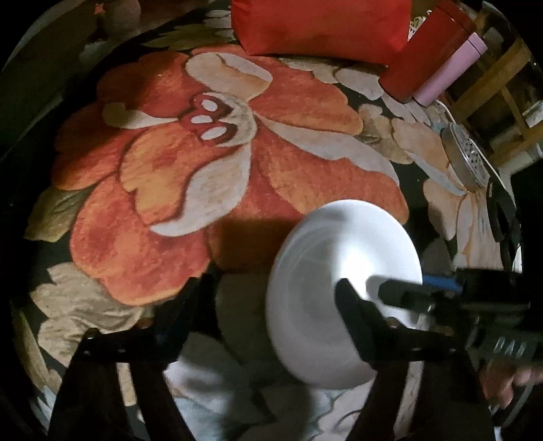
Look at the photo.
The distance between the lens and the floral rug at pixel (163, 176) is 5.6 in.
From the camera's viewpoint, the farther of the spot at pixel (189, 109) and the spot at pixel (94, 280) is the spot at pixel (189, 109).
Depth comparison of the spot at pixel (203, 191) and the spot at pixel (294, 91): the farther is the spot at pixel (294, 91).
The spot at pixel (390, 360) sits 2.2 in from the camera.
